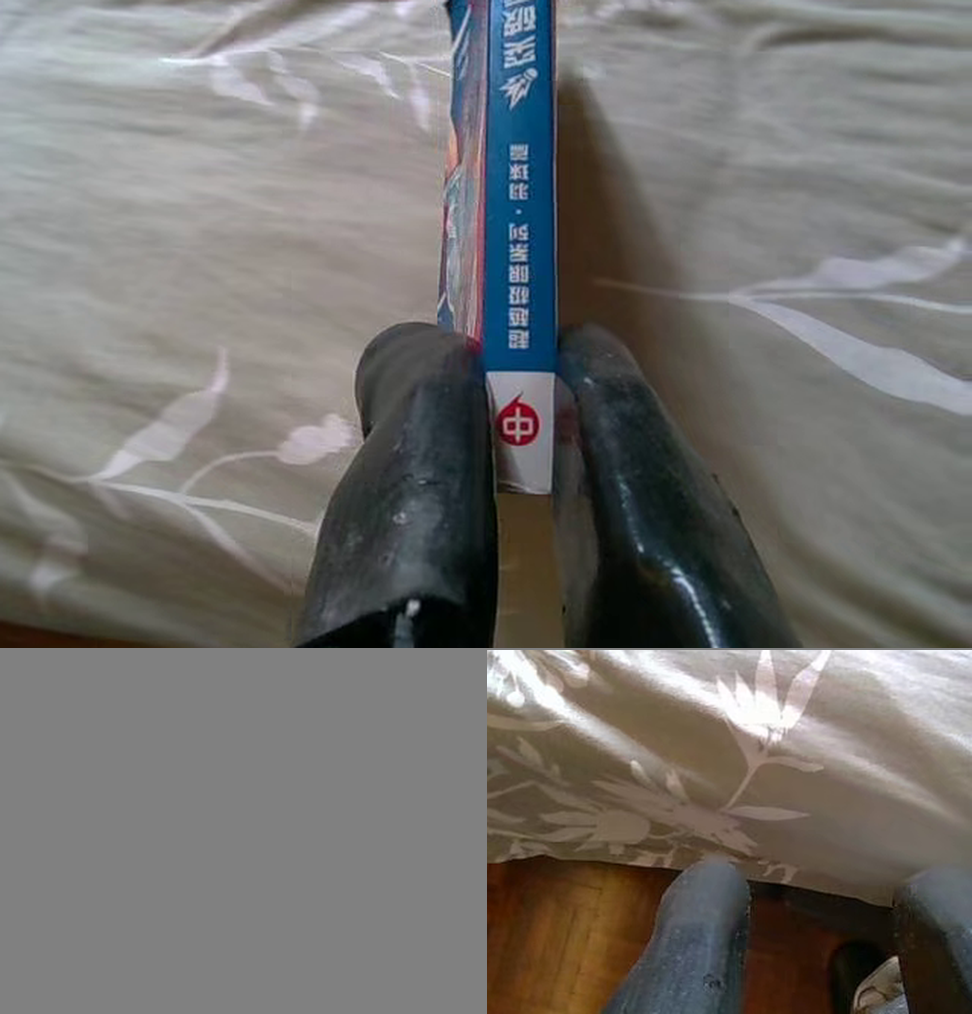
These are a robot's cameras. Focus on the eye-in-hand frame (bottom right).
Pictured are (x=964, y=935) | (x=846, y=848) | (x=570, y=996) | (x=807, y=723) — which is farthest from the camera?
(x=570, y=996)

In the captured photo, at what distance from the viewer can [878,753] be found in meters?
0.243

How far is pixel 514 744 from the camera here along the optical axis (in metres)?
0.295

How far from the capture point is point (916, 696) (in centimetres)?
23.6

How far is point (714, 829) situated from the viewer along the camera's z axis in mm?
326

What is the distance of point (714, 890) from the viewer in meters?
0.087

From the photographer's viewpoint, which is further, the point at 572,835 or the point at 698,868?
the point at 572,835

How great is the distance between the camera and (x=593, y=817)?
376mm

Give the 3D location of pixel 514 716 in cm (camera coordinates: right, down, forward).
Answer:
(-10.3, -5.6, 28.1)

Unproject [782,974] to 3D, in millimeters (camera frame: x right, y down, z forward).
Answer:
(65, 177, 677)

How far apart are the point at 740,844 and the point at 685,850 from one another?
0.086 meters

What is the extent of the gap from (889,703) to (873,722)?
10mm

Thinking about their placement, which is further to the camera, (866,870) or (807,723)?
(866,870)

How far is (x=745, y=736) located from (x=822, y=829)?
6.2cm

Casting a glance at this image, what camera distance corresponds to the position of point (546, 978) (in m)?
0.726

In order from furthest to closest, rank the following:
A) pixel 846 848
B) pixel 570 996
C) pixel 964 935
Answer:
1. pixel 570 996
2. pixel 846 848
3. pixel 964 935

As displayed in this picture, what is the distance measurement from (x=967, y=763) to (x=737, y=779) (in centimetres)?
10.5

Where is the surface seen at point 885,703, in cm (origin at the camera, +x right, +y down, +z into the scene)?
(6.8, -5.6, 23.9)

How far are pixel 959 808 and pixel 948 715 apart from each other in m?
0.041

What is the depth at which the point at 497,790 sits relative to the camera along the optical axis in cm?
35.5

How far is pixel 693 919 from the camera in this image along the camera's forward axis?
0.252 ft

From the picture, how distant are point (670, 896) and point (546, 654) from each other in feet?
0.716

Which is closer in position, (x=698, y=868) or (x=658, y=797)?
(x=698, y=868)
